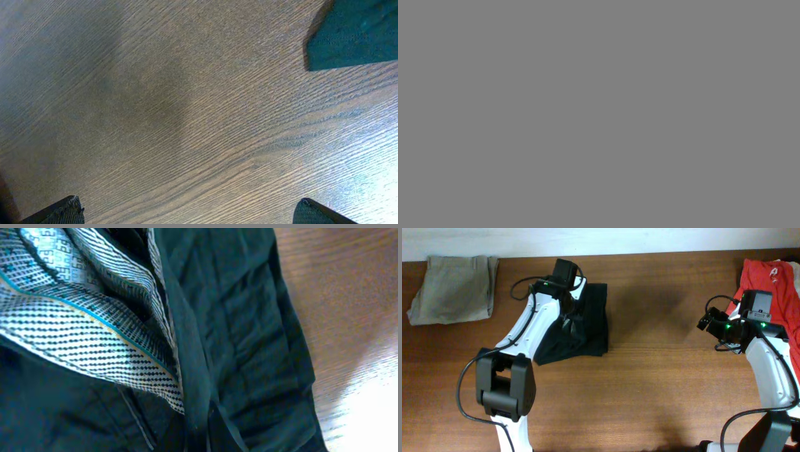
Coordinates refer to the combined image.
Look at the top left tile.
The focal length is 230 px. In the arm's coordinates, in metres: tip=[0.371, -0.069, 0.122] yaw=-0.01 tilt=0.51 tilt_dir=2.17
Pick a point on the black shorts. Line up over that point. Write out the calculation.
Black shorts: pixel (365, 31)
Going straight down, the gripper lands at: (229, 158)
Offset right in the picture ~ 0.109 m
Offset up in the picture ~ 0.110 m
Picture right, in the arm's axes = (cos(yaw), sin(yaw)) = (cos(-0.01), sin(-0.01)) = (1.000, -0.010)
Picture up, in the arm's axes = (-sin(yaw), cos(yaw)) = (0.010, 1.000)
Move = offset right * picture right + offset up * picture up = 0.109 * (1.000, -0.010) + 0.110 * (0.010, 1.000) = (0.110, 0.109) m
Goal = tip + move = (0.371, -0.069) + (0.110, 0.109) = (0.481, 0.040) m
Length of the move = sqrt(0.110**2 + 0.109**2) = 0.155 m
Lined up before the move (within 0.02 m)? 0.155 >= 0.02, so no
